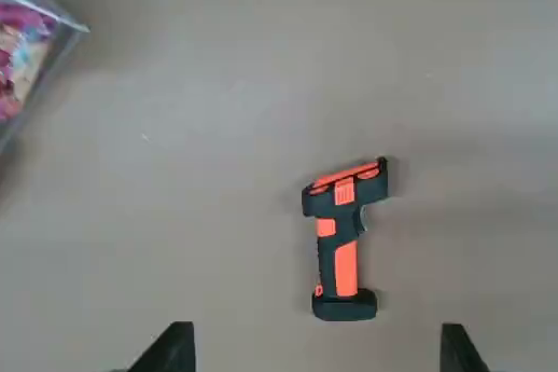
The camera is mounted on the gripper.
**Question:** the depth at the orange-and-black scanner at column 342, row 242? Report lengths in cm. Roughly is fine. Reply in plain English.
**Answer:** Approximately 48 cm.

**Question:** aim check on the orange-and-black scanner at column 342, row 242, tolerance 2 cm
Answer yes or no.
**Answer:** No.

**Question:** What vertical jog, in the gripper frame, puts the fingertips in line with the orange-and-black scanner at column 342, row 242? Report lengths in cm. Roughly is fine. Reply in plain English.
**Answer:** The gripper should go 5 cm down.

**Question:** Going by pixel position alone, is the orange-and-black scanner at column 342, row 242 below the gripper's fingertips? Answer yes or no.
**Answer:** No.

